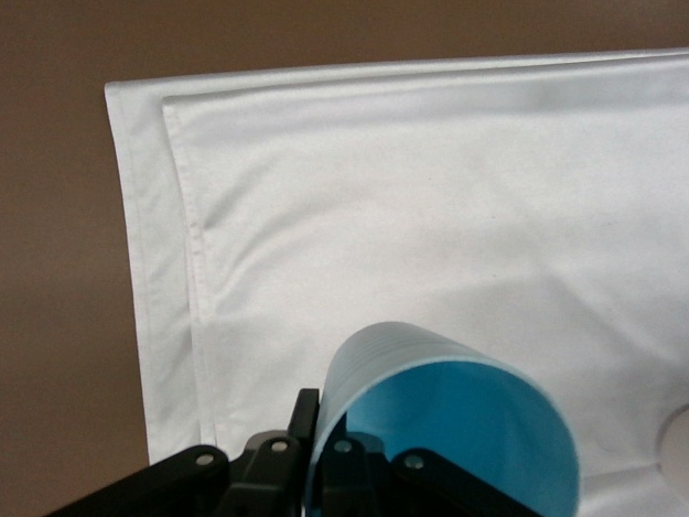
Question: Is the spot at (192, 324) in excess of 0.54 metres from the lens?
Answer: No

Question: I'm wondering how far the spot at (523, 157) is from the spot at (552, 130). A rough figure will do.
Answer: 0.03 metres

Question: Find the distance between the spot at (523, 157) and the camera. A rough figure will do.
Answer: 0.35 metres

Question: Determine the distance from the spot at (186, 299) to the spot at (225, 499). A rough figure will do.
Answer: 0.26 metres

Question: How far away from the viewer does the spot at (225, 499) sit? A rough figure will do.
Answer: 0.09 metres

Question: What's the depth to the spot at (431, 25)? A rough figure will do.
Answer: 0.34 metres

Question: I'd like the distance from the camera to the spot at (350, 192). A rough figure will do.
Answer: 0.34 metres

